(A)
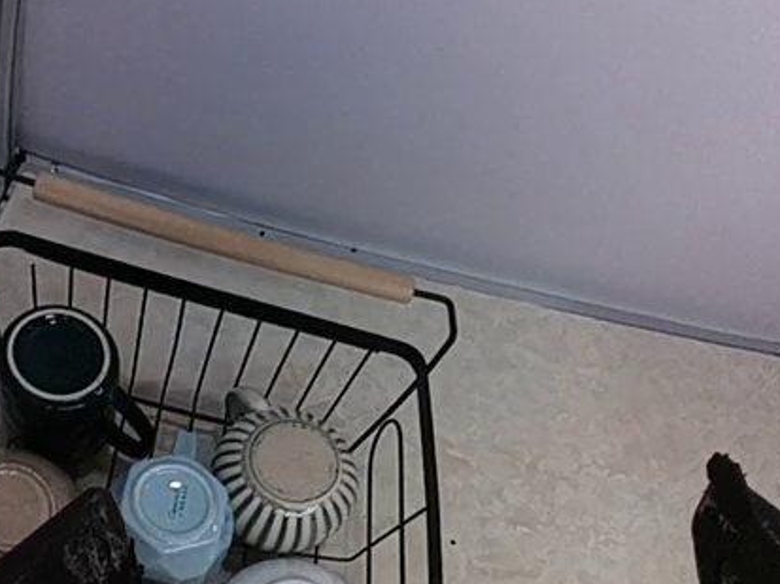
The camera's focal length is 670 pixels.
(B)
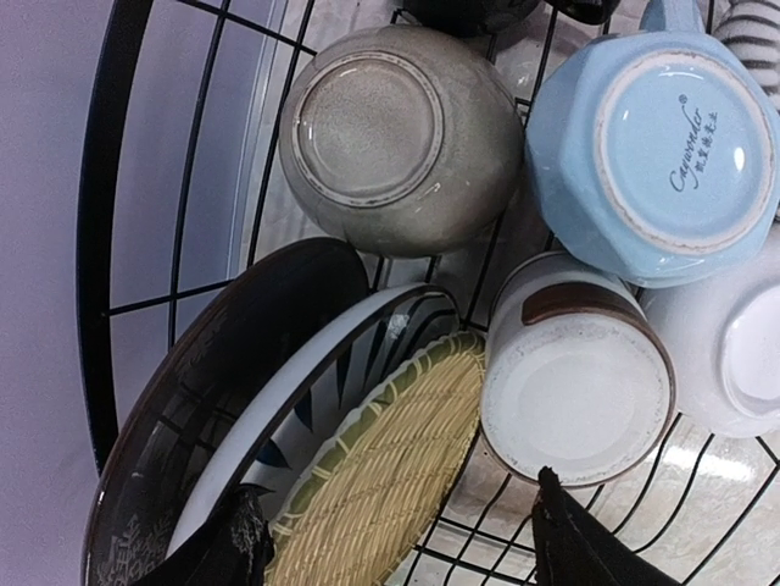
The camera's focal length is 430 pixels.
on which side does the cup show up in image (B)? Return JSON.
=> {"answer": "right"}
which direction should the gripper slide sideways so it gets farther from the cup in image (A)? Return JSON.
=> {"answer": "right"}
